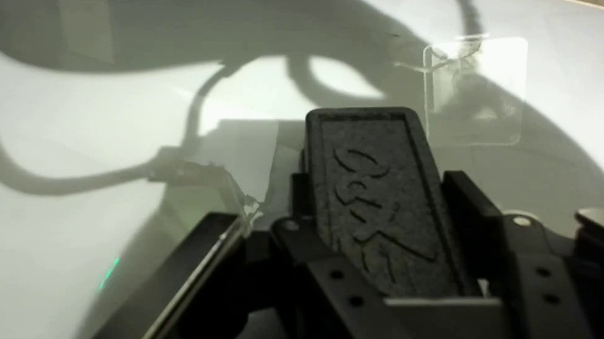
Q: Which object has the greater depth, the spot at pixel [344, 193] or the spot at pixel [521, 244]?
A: the spot at pixel [344, 193]
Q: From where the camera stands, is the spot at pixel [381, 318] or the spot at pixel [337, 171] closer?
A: the spot at pixel [381, 318]
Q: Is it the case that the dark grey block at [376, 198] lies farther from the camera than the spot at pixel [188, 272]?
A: yes
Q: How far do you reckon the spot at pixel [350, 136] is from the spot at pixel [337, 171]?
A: about 0.7 inches
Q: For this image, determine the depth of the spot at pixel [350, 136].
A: about 6.8 inches
